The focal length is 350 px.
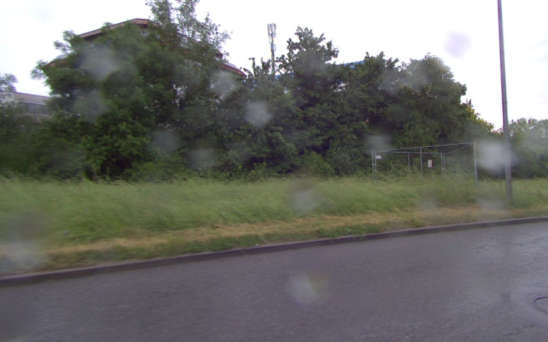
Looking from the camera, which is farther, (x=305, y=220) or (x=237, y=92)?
(x=237, y=92)

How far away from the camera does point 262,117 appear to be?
778 inches

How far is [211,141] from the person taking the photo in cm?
2005

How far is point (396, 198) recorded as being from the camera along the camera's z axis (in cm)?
875

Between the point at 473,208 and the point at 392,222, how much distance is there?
327cm

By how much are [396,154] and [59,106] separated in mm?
20185

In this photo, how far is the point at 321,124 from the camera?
23.7m

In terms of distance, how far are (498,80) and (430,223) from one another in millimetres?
4956

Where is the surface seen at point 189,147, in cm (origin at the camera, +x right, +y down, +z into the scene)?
(-489, -137, 2113)

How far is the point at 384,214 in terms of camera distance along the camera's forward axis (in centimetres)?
761

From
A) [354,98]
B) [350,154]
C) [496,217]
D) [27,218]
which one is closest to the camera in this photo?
[27,218]

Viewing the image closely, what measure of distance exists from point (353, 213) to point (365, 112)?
20.1 meters

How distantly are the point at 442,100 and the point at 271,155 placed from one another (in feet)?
43.5

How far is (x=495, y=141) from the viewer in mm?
35278

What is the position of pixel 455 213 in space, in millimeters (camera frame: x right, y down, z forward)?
(4335, 989, 8106)

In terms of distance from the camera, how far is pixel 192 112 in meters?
18.9

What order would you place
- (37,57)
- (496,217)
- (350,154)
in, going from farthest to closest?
(350,154) > (37,57) > (496,217)

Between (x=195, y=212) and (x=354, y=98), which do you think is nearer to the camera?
(x=195, y=212)

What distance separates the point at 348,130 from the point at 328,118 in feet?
6.18

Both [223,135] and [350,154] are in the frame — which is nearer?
[223,135]

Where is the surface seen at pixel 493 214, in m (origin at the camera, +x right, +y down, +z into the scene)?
(5.50, 1.04, 8.44)

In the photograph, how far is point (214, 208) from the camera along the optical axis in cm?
692

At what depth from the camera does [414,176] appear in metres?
11.7
